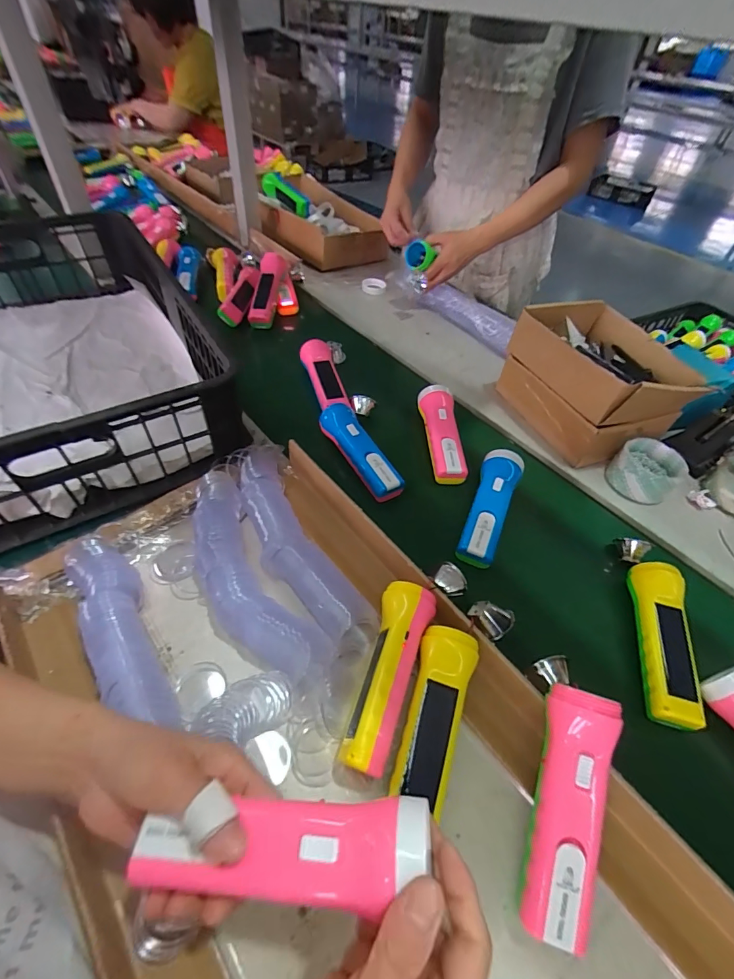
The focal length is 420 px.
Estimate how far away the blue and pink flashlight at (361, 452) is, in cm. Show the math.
Opposite edges: (327, 407), (393, 498)
Actual size ≈ 15.3 cm
Size in pixels = √((393 − 327)² + (498 − 407)²) = 112 px
Distance = focal length × actual size ÷ size in pixels = 420 × 15.3 ÷ 112 = 57.4 cm
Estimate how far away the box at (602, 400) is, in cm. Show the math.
Opposite edges: (527, 306), (659, 438)
Actual size ≈ 28.3 cm
Size in pixels = √((659 − 527)² + (438 − 306)²) = 187 px
Distance = focal length × actual size ÷ size in pixels = 420 × 28.3 ÷ 187 = 63.6 cm
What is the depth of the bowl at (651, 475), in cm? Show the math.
Opposite edges: (619, 495), (668, 446)
Actual size ≈ 9.7 cm
Size in pixels = √((668 − 619)² + (495 − 446)²) = 69 px
Distance = focal length × actual size ÷ size in pixels = 420 × 9.7 ÷ 69 = 59.0 cm
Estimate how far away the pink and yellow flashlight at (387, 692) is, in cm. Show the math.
Opposite edges: (415, 584), (354, 771)
Actual size ≈ 17.4 cm
Size in pixels = √((415 − 354)² + (771 − 584)²) = 197 px
Distance = focal length × actual size ÷ size in pixels = 420 × 17.4 ÷ 197 = 37.1 cm
